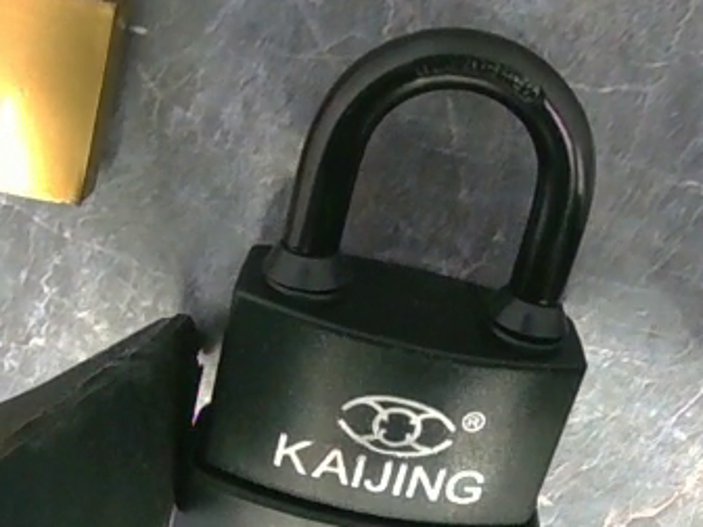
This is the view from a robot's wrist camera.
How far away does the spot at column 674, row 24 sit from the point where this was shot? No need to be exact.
12 cm
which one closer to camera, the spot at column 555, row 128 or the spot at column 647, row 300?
The spot at column 555, row 128
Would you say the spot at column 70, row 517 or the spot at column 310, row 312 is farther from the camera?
The spot at column 310, row 312
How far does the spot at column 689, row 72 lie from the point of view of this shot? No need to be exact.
13 cm
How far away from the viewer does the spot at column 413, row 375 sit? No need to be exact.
13 cm
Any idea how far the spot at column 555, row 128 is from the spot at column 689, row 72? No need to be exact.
2 cm
